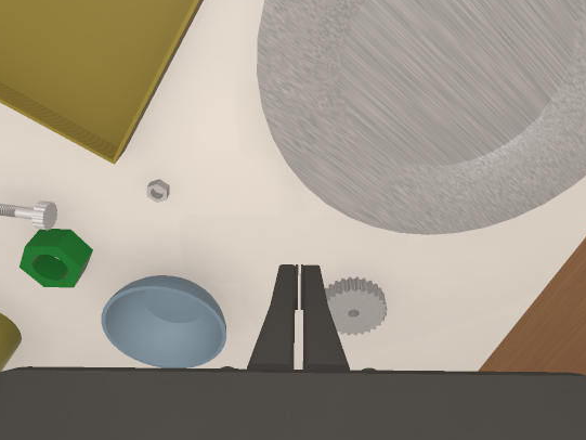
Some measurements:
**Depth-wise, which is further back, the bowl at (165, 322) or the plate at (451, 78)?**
The bowl is more distant.

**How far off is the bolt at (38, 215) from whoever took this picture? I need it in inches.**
It's roughly 11.2 in from the lens.

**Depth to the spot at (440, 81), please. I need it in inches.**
I'd estimate 9.3 in.

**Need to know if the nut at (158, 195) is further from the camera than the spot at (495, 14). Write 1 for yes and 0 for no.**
1

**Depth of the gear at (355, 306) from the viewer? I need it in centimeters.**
The gear at (355, 306) sits about 33.0 cm away.

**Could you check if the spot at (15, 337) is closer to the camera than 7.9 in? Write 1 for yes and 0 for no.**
0

